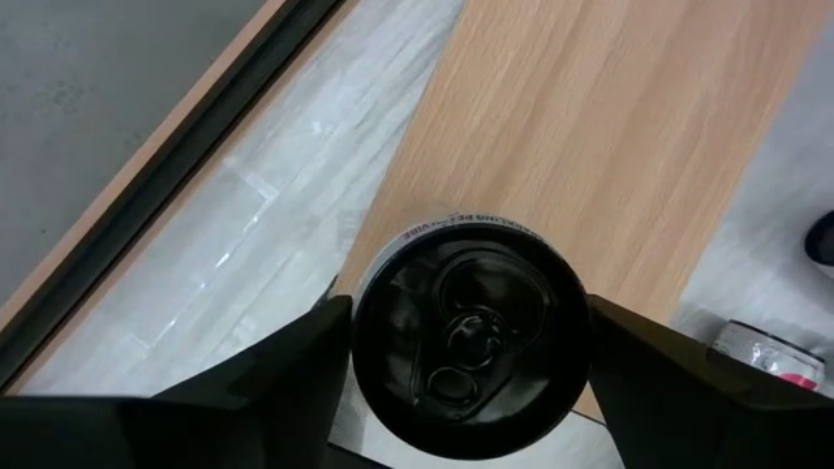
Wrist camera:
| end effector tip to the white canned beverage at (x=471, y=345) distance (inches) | 0.7 |
